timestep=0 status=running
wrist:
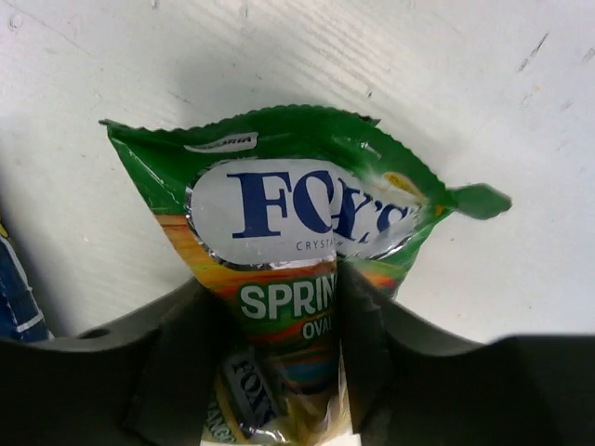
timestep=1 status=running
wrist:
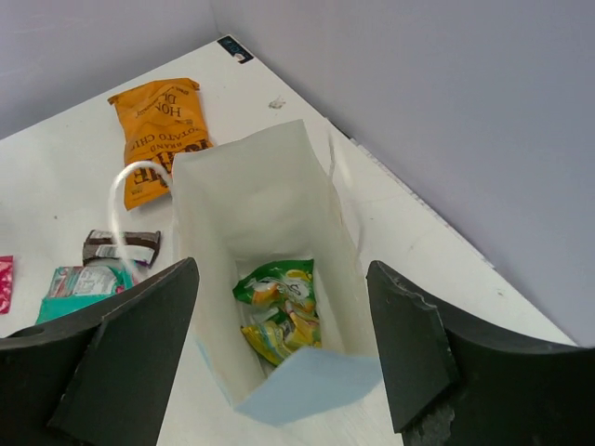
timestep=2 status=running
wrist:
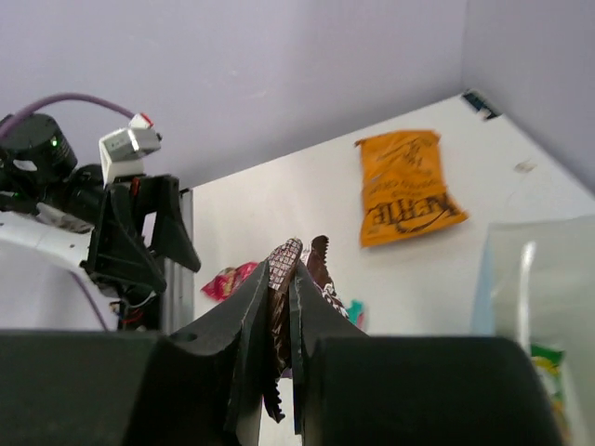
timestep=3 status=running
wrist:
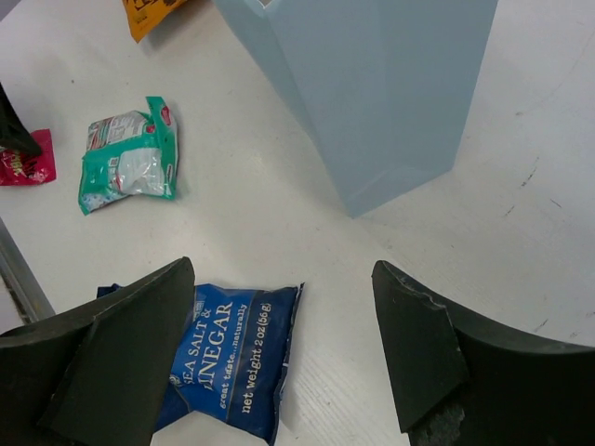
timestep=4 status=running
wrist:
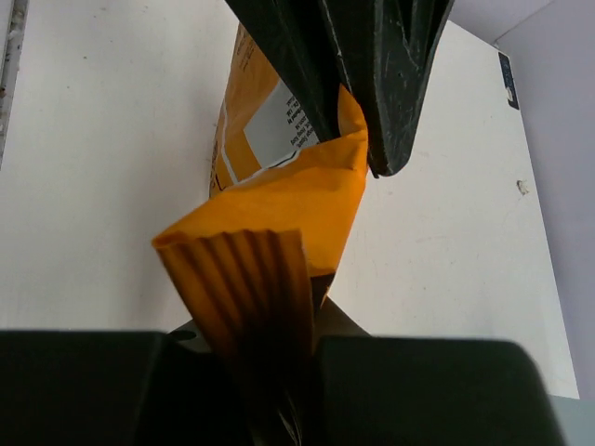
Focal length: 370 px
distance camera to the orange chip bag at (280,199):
7.3 centimeters
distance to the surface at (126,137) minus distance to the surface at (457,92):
-27.4 centimeters
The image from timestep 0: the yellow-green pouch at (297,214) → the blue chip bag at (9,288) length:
11.5 centimeters
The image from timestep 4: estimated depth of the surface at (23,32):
25.2 centimeters
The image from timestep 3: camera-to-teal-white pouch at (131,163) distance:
43.4 centimeters
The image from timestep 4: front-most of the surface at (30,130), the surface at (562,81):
the surface at (30,130)
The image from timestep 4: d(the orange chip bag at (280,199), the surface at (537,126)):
71.4 centimeters
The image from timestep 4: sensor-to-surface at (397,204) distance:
41.3 centimeters
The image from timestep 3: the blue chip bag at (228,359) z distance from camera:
31.6 centimeters
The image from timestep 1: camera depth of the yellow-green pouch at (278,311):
44.7 centimeters
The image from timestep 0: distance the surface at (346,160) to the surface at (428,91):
5.2 centimeters
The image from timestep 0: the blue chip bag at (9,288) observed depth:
13.5 centimeters
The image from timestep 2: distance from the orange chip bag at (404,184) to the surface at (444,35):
38.2 centimeters
